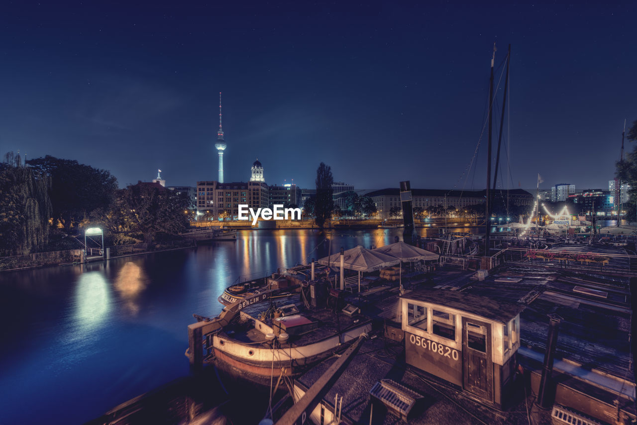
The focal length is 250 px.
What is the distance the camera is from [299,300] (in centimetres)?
1492

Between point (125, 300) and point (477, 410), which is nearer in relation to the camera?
point (477, 410)

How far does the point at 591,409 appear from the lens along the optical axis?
571cm

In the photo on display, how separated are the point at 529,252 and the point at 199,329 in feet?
89.5

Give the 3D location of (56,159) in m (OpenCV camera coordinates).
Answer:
(-46.25, -9.27, 44.44)

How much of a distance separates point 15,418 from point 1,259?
3462 cm

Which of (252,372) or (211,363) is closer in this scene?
(252,372)

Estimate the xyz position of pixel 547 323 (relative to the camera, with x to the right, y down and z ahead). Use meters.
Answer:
(9.22, 4.47, 10.12)

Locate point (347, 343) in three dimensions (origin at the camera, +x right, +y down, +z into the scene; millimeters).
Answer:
(1232, 5529, 10656)

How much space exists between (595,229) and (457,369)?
202ft

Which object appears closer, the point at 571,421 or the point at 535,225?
the point at 571,421

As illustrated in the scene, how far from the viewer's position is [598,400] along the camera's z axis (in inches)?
221

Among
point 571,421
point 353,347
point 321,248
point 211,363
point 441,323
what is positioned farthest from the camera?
point 321,248

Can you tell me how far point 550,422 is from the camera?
5656 mm

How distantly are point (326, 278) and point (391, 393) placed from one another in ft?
35.3

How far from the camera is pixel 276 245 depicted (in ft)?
206

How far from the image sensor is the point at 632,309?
11516 mm

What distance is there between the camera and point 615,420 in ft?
17.7

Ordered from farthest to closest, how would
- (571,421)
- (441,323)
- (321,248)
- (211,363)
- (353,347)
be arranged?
(321,248) > (211,363) > (353,347) > (441,323) > (571,421)

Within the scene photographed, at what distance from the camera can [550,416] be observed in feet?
19.1

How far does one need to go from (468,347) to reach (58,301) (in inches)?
1321

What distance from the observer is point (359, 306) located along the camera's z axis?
535 inches

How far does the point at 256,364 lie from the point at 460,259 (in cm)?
1906
